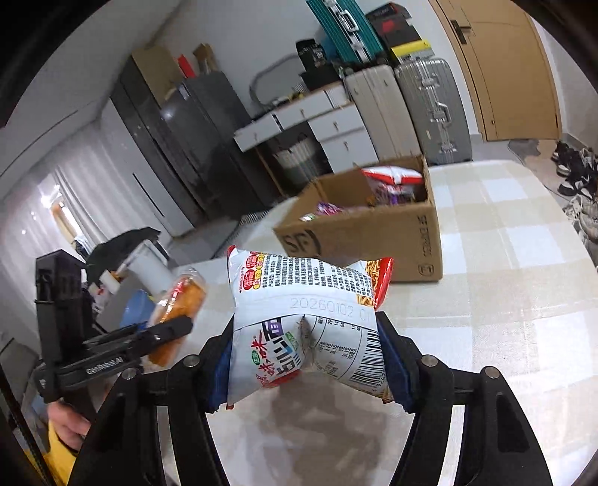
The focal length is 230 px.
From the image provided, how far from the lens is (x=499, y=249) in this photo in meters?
0.227

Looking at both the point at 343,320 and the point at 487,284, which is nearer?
the point at 343,320

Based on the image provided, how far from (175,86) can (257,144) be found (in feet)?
3.853

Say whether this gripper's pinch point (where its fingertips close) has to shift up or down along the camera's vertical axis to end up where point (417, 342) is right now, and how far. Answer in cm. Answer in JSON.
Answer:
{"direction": "down", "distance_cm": 4.9}

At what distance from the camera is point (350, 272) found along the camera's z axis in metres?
0.109

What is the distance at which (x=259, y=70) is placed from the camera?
154.1 cm

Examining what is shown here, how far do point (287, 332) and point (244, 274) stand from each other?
0.034 meters

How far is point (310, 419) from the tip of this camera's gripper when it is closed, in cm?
14.1

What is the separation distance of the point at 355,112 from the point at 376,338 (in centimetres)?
154.4

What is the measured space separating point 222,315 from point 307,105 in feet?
4.881

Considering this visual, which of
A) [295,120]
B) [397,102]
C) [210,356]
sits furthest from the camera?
[295,120]

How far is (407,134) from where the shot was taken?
1.229 meters

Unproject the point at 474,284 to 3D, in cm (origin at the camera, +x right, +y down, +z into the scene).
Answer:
(19.2, 2.9, 21.7)

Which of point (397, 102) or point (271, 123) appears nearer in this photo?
point (397, 102)

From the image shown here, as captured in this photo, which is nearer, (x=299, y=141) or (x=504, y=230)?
(x=504, y=230)

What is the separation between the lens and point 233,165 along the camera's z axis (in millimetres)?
1877

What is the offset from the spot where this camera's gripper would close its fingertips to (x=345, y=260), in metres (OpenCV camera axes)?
(0.044, -0.035, 0.158)

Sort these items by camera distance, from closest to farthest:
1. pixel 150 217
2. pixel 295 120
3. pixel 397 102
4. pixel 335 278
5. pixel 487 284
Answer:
pixel 335 278 → pixel 487 284 → pixel 397 102 → pixel 295 120 → pixel 150 217

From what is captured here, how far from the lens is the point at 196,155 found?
1.934 meters

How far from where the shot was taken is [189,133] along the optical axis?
1739 mm

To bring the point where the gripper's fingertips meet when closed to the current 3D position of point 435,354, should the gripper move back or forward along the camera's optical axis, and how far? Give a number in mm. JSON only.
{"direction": "forward", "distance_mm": 59}

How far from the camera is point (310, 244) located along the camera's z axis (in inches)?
11.55

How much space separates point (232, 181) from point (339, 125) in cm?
116.8

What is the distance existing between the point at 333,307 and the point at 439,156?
159.5 cm

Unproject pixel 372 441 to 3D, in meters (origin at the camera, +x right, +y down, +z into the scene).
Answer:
(0.056, 0.162, 0.152)

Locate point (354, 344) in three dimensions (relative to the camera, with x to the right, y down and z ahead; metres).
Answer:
(0.019, 0.035, 0.090)

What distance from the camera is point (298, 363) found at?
0.311 feet
